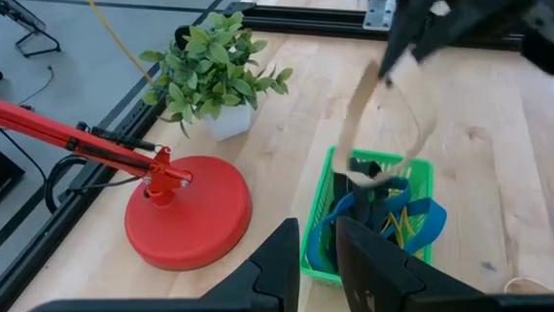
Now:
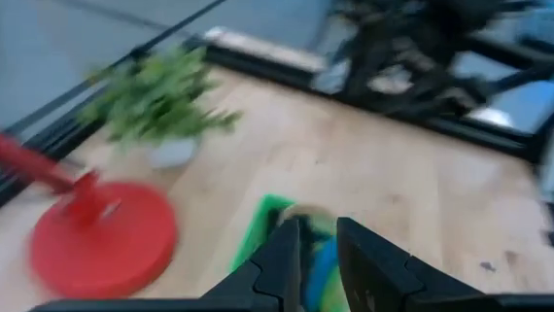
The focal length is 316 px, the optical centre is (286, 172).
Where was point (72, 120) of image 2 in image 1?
[137, 108]
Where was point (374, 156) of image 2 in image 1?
[443, 89]
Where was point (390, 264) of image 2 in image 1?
on the gripper
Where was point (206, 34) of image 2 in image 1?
[242, 0]
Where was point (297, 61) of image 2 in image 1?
[341, 4]
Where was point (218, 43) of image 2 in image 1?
[256, 4]
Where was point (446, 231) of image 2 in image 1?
[543, 160]
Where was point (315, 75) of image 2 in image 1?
[362, 16]
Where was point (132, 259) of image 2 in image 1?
[213, 226]
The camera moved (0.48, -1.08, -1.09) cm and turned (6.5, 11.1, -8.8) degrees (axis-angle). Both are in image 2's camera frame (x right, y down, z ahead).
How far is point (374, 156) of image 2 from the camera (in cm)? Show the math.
Match in image 1: (443, 89)
Lens distortion: small
Corrected for the turn = (443, 89) rotated by (-6.5, -11.1, 8.8) degrees = (378, 149)
Disparity in y = 149 − 156 = -7 px, too small to triangulate
Estimated depth ≈ 54.4 cm
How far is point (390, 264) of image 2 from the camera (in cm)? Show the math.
Match in image 1: it moves with the camera, so can't triangulate
Estimated depth ≈ 7.1 cm
